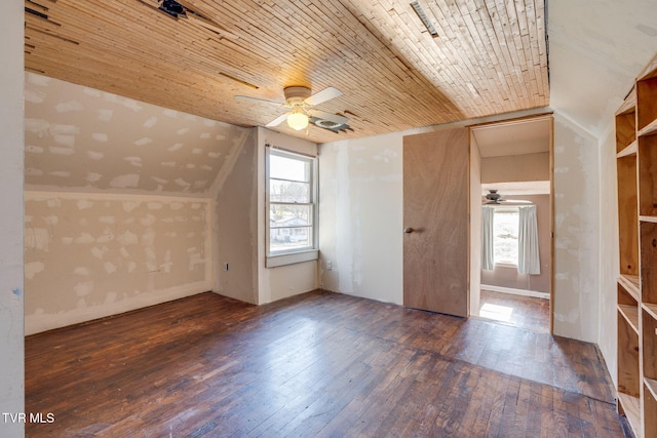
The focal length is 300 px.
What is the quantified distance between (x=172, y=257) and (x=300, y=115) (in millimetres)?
3161

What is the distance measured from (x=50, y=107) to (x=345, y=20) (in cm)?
284

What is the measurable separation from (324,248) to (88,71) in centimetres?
366

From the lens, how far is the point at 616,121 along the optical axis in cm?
203

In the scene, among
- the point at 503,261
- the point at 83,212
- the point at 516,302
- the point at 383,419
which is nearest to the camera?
the point at 383,419

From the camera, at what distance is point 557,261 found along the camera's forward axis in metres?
3.24

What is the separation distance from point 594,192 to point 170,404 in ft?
13.7

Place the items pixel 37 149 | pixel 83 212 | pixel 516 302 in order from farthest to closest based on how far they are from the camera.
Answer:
1. pixel 516 302
2. pixel 83 212
3. pixel 37 149

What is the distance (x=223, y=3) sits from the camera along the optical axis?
170 cm

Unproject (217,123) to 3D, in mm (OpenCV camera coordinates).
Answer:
(-1454, -1246, 3963)

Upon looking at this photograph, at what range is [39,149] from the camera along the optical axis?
3057mm

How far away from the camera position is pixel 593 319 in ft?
10.1

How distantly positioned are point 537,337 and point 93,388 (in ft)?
13.3

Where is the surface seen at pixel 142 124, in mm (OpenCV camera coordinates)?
(-2088, -1058, 3402)

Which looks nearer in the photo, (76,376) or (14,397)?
(14,397)

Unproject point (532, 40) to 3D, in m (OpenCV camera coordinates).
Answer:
(1.37, -1.20, 2.04)

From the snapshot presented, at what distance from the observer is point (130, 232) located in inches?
161

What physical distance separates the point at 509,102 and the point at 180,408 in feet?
13.2

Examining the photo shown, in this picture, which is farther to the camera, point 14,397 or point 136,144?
point 136,144

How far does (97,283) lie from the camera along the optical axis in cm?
376

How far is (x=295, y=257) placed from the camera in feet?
15.3

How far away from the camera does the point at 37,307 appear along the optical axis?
3301 mm

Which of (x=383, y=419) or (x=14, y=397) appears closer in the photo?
(x=14, y=397)
